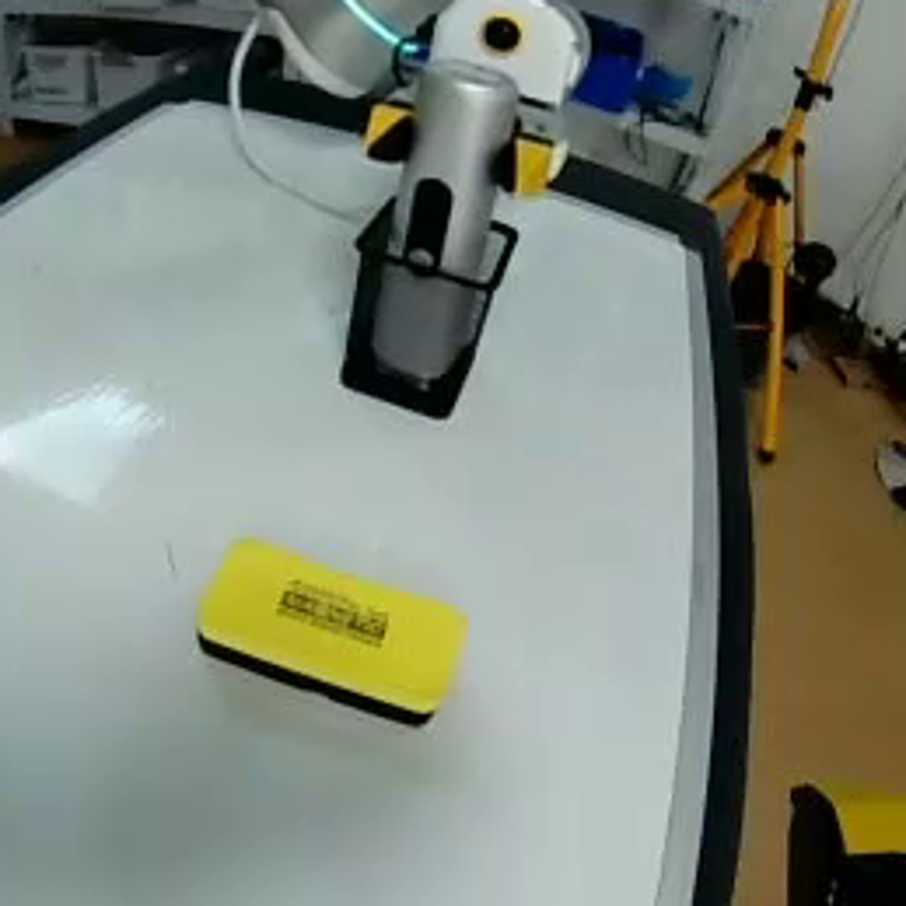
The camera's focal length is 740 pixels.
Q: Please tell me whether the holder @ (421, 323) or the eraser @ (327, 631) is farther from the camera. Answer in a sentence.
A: Seen from the camera, of the holder @ (421, 323) and the eraser @ (327, 631) the further one is the holder.
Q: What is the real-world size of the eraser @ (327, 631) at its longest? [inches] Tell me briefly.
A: The longest measurement of the eraser @ (327, 631) is around 4 inches.
